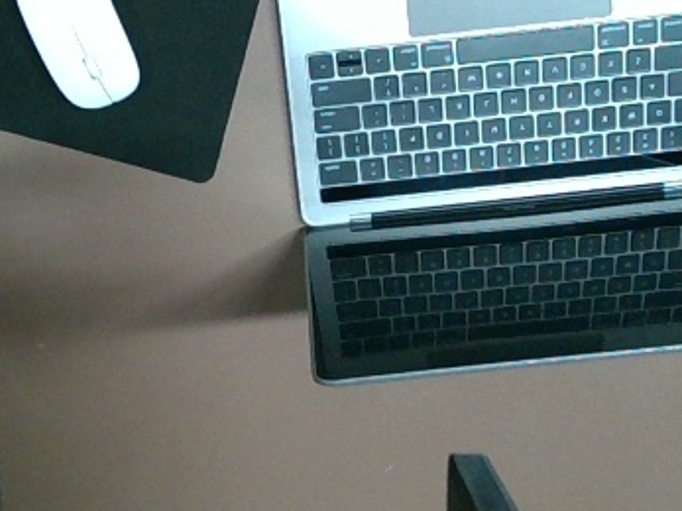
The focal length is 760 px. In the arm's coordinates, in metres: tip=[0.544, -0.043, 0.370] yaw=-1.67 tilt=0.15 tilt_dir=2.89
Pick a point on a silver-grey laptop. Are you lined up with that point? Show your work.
Silver-grey laptop: pixel (525, 42)
Spot straight below the gripper: (272, 148)
Gap right in the picture ≈ 0.170 m
Gap up in the picture ≈ 0.070 m
Picture right, in the arm's axes = (cos(yaw), sin(yaw)) = (cos(-1.67), sin(-1.67)) = (-0.099, -0.995)
Picture up, in the arm's axes = (-sin(yaw), cos(yaw)) = (0.995, -0.099)
Move = gap right · picture right + gap up · picture up = 0.170 · (-0.099, -0.995) + 0.070 · (0.995, -0.099) = (0.053, -0.176) m
New position = tip + move = (0.544, -0.043) + (0.053, -0.176) = (0.597, -0.219) m
Length of the move = √(0.053² + (-0.176)²) = 0.184 m
Lined up (within 0.02 m)? 0.184 ≥ 0.02, so no
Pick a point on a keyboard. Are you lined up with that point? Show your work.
Keyboard: pixel (586, 99)
Spot straight below the gripper: (272, 148)
Gap right in the picture ≈ 0.213 m
Gap up in the picture ≈ 0.031 m
Picture right, in the arm's axes = (cos(yaw), sin(yaw)) = (cos(-1.67), sin(-1.67)) = (-0.099, -0.995)
Picture up, in the arm's axes = (-sin(yaw), cos(yaw)) = (0.995, -0.099)
Move = gap right · picture right + gap up · picture up = 0.213 · (-0.099, -0.995) + 0.031 · (0.995, -0.099) = (0.010, -0.215) m
New position = tip + move = (0.544, -0.043) + (0.010, -0.215) = (0.554, -0.258) m
Length of the move = √(0.010² + (-0.215)²) = 0.215 m
Lined up (within 0.02 m)? 0.215 ≥ 0.02, so no
